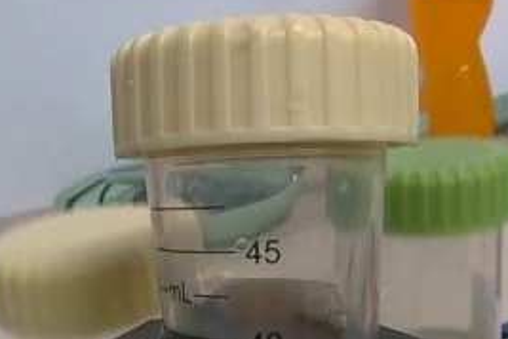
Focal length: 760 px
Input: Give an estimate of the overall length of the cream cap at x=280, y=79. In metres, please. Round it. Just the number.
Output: 0.03
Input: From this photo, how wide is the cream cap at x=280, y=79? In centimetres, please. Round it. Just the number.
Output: 1
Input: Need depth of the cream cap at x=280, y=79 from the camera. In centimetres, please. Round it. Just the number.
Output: 7
